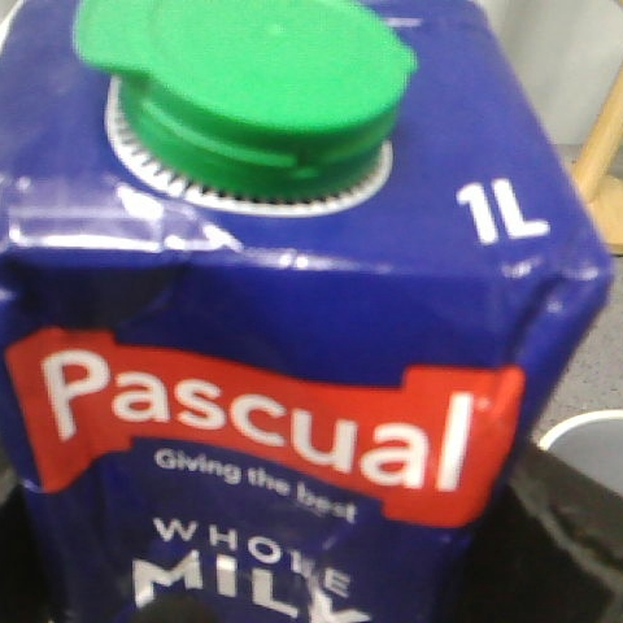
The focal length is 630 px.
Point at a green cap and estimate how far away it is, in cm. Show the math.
Position in the image: (264, 97)
Opposite edges: (121, 99), (400, 99)
Size in the image = 400 − 121 = 279 px
Physical size ≈ 2.5 cm
Depth = focal length × physical size ÷ size in the image = 630 × 2.5 ÷ 279 = 5.6 cm
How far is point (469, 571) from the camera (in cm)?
8.5
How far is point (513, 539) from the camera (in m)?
0.076
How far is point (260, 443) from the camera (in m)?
0.066
